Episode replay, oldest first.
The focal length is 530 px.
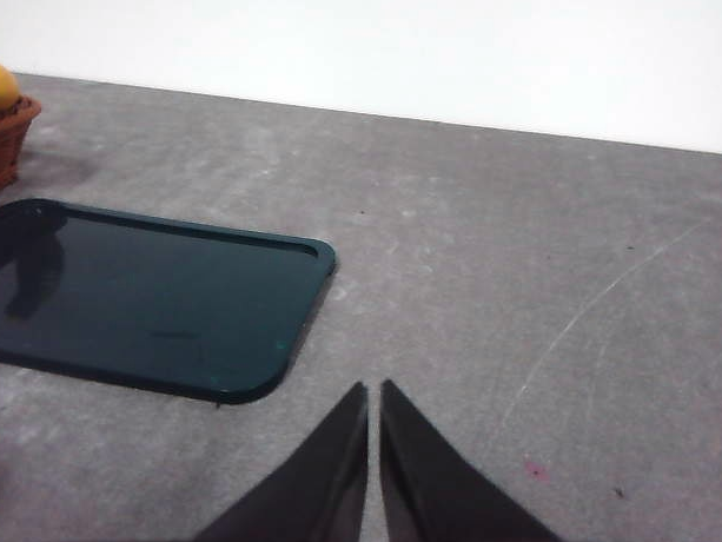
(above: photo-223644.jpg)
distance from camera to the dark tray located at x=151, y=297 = 33.9 centimetres
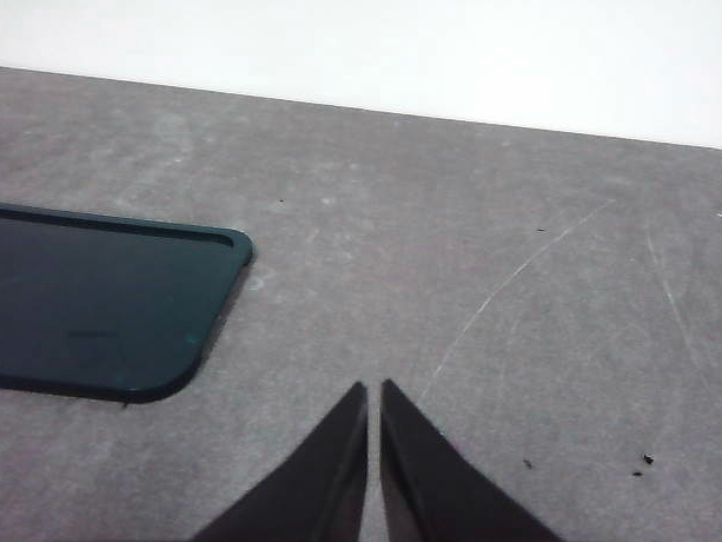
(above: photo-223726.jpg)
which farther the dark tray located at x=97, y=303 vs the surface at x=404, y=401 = the dark tray located at x=97, y=303
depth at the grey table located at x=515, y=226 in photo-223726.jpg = 45.3 centimetres
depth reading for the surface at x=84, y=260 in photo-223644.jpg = 37.0 centimetres
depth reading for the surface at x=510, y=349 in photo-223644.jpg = 31.8 centimetres
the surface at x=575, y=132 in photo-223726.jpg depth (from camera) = 68.4 centimetres
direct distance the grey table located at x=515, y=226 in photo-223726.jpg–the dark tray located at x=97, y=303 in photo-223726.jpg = 32.3 centimetres
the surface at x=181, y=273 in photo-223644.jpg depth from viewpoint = 36.3 centimetres
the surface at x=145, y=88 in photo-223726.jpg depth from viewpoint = 67.3 centimetres
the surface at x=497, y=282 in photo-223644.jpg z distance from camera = 38.0 centimetres
